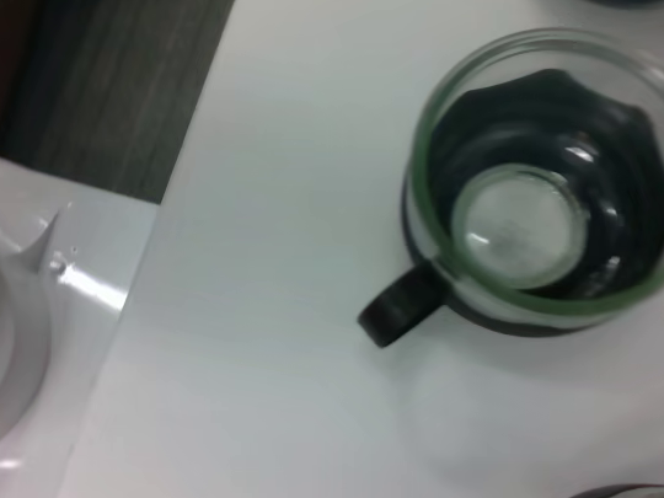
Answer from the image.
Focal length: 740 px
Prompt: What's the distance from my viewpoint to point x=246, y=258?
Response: 0.23 m

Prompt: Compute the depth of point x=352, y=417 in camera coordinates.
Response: 0.22 m

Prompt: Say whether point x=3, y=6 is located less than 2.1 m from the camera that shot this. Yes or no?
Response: yes

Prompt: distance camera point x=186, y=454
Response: 0.22 m

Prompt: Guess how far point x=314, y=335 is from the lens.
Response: 0.22 m

